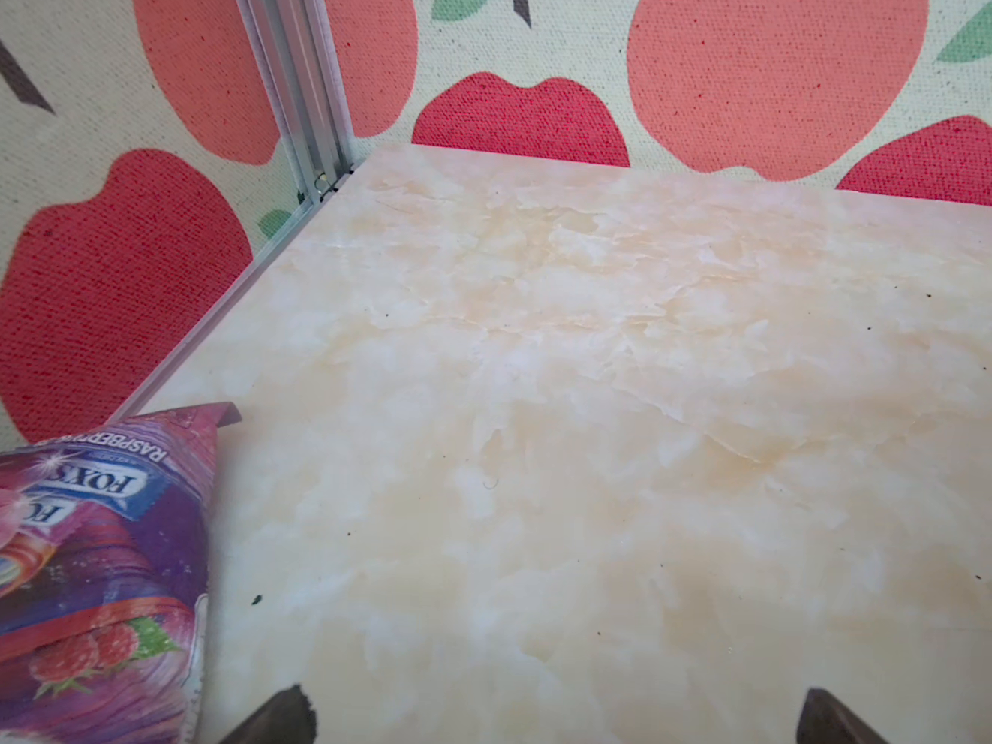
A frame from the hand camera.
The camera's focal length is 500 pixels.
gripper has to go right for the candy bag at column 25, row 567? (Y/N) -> N.
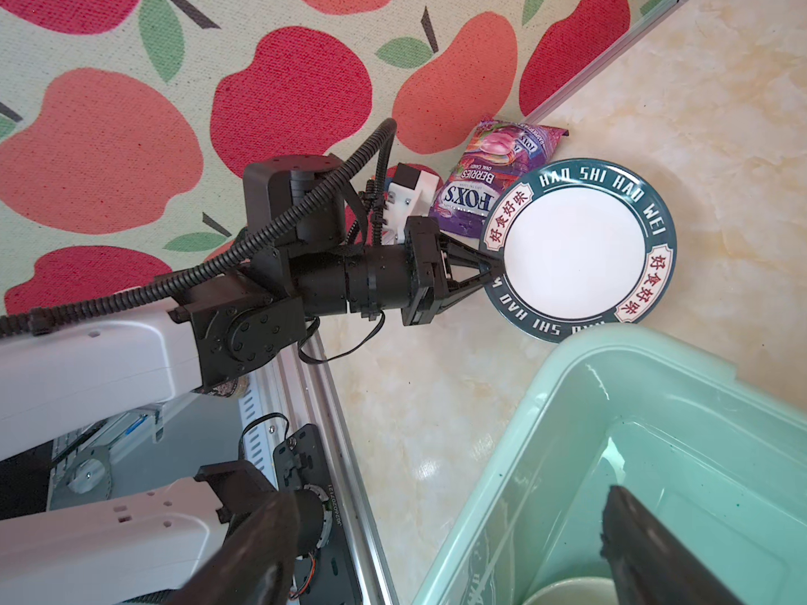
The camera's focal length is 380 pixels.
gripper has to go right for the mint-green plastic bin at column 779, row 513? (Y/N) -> Y.
